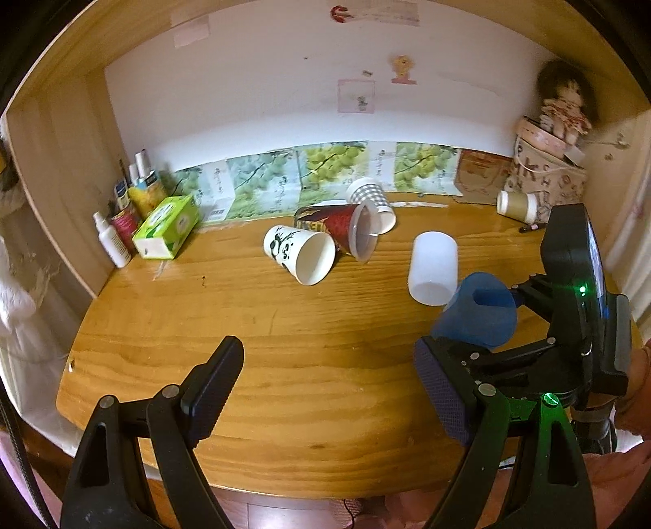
Say the depth of pixel (367, 328).
Answer: Approximately 29.6 cm.
How much distance separates the camera from pixel (333, 416)?
Answer: Approximately 22.5 cm.
What's the range from the camera to pixel (446, 81)?
Answer: Approximately 35.5 cm.
Checking: how far is pixel (421, 300) from my camera right now?
Answer: Approximately 30.3 cm.
Which is at less depth: pixel (426, 379) or pixel (251, 101)?
Answer: Pixel (426, 379).
Depth estimate for pixel (278, 94), please.
Answer: Approximately 39.0 cm.
